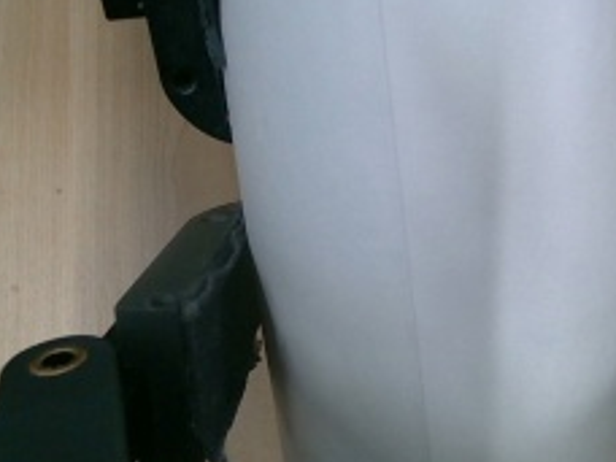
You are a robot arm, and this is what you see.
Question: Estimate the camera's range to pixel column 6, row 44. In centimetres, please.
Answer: 23.5cm

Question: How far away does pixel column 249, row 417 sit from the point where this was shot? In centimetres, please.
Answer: 16.3cm

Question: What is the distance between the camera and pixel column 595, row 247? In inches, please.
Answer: 2.5in

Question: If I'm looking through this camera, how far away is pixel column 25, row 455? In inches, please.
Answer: 2.2in

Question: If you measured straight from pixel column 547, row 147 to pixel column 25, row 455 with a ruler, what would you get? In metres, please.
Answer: 0.058m

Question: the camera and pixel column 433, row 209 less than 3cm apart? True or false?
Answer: false

